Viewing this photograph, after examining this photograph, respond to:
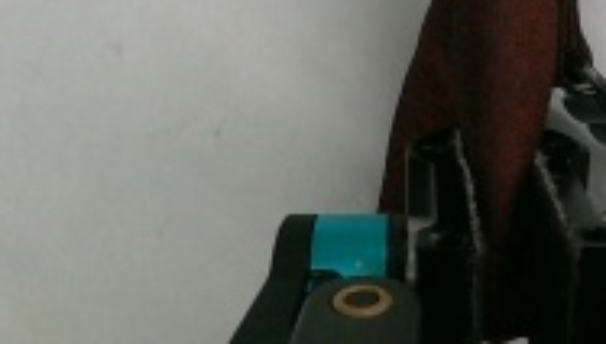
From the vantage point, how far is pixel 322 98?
12.4 cm

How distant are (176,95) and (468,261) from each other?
0.071 meters

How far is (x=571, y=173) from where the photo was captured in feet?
0.267

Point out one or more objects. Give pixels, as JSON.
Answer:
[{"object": "bow tie", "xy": [494, 30]}]

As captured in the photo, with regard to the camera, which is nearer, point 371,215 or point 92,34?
point 371,215

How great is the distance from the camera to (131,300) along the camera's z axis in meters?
0.125

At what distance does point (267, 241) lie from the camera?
0.123 metres

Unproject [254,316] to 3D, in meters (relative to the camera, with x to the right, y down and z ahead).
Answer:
(-0.005, 0.015, 0.078)

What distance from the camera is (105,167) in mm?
129

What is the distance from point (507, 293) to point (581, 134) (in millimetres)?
35

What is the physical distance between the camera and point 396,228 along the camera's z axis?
0.270 feet

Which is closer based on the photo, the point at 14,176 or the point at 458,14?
the point at 458,14

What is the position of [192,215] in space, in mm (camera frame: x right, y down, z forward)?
(-18, 7, 125)

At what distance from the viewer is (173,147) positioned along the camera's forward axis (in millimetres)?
127

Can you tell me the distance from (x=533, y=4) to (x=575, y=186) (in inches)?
0.89

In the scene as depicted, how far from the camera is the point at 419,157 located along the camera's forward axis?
8.9cm
